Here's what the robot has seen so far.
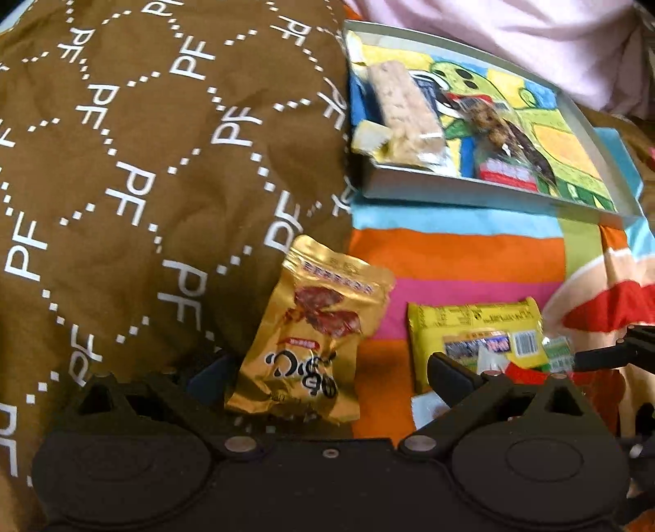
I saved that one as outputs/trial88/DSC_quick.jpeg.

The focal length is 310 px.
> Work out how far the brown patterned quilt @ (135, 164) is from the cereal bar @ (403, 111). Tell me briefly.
They're about 7.2 inches apart.
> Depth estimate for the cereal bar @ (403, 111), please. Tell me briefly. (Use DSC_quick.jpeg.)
Looks like 7.6 inches.
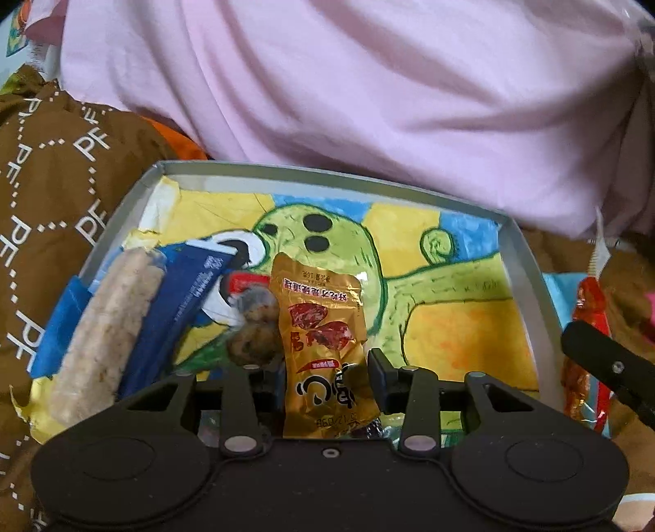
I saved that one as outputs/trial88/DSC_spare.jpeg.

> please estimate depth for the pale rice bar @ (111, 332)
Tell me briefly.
Estimated at 5.6 inches.
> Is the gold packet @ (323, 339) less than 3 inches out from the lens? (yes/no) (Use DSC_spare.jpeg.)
No.
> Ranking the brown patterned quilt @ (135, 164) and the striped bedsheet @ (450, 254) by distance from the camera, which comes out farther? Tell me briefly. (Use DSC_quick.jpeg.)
The striped bedsheet, it's more distant.
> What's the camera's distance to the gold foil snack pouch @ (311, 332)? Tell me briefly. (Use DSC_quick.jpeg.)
Roughly 5.8 inches.
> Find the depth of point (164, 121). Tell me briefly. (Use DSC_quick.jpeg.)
I'd estimate 5.9 inches.
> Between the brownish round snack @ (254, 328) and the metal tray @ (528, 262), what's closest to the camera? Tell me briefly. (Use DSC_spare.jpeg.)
Pretty sure it's the brownish round snack.
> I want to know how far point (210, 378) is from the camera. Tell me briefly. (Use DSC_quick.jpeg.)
Its depth is about 4.5 inches.
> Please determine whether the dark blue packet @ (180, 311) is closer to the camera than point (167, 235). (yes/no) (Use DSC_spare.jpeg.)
Yes.
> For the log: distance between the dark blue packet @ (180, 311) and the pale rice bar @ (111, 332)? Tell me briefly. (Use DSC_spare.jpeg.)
Just about 2.1 inches.
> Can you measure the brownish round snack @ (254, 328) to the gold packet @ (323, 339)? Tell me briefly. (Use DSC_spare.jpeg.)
Around 2.1 inches, point to point.
